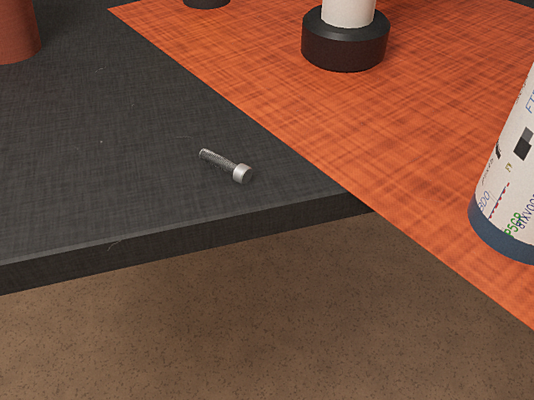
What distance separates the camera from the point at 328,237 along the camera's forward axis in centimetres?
126.6

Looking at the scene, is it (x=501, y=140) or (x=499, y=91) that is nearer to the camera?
(x=501, y=140)

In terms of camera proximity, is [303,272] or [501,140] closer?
[501,140]

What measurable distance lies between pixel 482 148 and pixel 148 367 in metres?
0.893

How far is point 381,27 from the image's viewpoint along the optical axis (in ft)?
1.234

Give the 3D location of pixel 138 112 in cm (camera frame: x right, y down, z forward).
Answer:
(-10.1, -6.9, 34.6)

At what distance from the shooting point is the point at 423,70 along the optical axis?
39.6cm

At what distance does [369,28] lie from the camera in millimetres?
375

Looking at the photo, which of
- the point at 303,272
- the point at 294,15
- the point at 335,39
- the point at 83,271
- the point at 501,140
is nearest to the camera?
the point at 501,140

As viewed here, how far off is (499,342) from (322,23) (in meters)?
0.956

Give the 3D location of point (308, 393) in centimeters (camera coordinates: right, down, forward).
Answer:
(8.9, 41.6, 95.1)

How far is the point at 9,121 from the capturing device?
1.104 ft

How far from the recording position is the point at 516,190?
0.731 feet

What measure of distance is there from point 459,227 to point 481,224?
1.3 cm

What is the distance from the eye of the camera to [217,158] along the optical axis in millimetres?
291

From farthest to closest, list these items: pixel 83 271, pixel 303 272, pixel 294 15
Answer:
pixel 303 272 > pixel 294 15 > pixel 83 271

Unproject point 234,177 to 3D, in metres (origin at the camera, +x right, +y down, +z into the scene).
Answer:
(-0.021, -0.014, 0.283)

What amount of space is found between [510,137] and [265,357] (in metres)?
0.888

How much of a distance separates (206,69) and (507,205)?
27.0 centimetres

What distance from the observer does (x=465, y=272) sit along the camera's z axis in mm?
238

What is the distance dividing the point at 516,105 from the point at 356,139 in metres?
0.118

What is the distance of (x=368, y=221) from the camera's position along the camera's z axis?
1.311m

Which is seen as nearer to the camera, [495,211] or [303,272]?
[495,211]
